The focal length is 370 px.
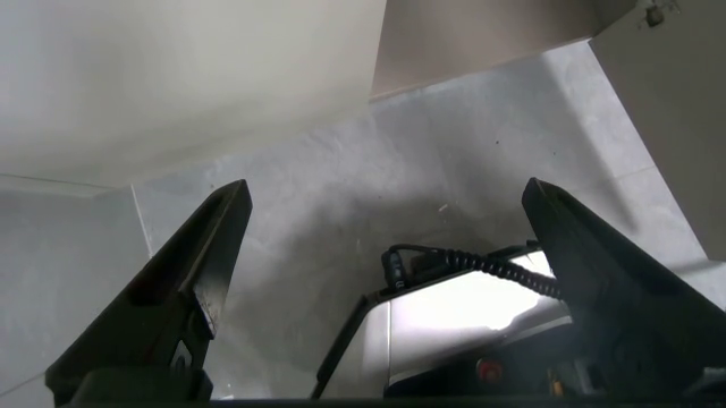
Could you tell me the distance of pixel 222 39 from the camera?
23.9 cm

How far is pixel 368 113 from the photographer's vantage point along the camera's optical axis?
65.9cm

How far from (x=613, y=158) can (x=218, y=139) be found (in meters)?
0.70

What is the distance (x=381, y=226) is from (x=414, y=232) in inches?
2.40

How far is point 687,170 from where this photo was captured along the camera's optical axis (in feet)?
1.73

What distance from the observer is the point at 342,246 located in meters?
0.66

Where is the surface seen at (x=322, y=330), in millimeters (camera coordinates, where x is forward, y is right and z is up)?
(653, -67, -218)

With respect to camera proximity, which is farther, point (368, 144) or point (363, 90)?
point (368, 144)

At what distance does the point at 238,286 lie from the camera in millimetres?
643

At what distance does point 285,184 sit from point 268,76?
344 millimetres

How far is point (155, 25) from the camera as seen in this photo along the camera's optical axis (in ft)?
0.67

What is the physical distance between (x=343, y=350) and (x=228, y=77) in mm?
323

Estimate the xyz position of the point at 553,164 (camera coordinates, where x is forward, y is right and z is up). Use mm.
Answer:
(685, 359, 79)

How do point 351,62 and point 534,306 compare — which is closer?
point 351,62

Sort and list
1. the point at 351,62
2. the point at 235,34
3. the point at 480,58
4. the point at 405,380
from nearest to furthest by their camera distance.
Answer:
the point at 235,34
the point at 351,62
the point at 405,380
the point at 480,58

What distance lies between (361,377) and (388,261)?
5.59 inches

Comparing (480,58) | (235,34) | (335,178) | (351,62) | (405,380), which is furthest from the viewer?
(335,178)

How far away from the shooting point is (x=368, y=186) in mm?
659

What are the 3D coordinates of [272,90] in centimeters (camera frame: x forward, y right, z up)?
(34.3, -8.2, 10.9)

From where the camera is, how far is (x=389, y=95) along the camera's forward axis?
1.806 feet

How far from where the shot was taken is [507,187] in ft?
2.23

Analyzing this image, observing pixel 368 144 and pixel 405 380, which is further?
pixel 368 144

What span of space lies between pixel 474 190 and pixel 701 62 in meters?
0.34
